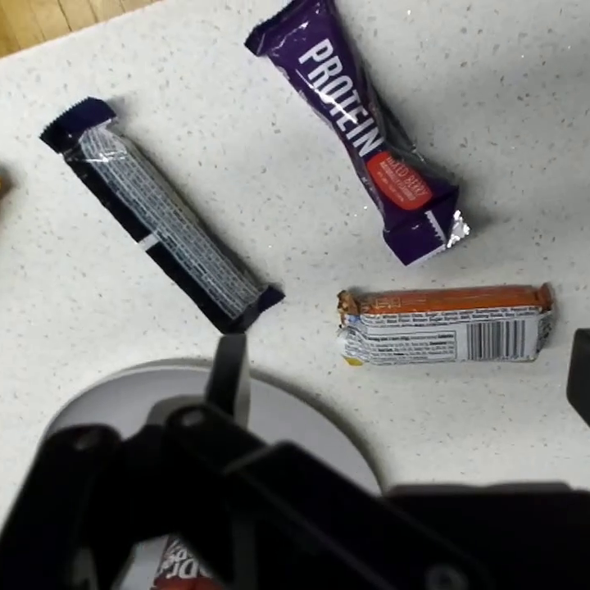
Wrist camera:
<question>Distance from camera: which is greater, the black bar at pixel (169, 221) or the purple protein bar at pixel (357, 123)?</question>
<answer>The black bar.</answer>
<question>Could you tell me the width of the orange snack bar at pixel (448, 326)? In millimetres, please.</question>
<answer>42 mm.</answer>
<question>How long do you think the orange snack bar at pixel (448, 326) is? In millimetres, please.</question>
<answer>122 mm.</answer>
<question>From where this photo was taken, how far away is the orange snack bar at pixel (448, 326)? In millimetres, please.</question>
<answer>339 mm.</answer>
